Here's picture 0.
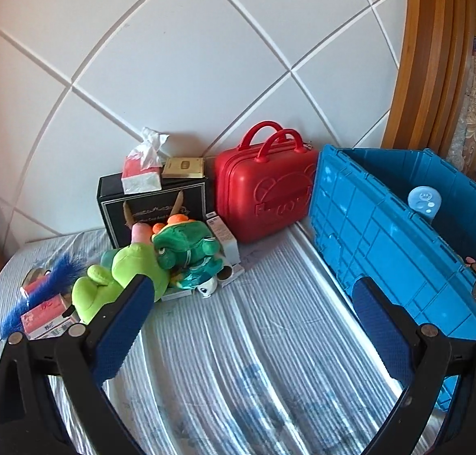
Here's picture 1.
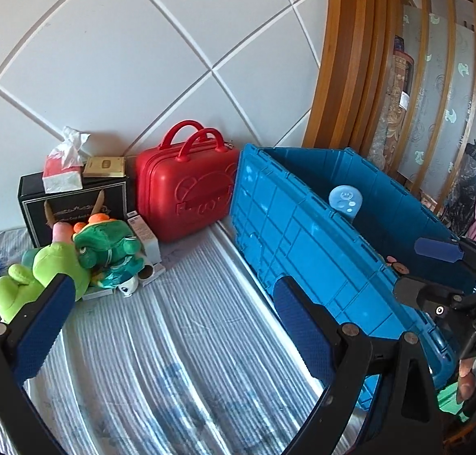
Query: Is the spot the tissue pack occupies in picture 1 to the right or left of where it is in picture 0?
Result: Left
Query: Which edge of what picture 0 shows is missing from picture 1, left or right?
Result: Left
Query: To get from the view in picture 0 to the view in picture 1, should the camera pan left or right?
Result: Right
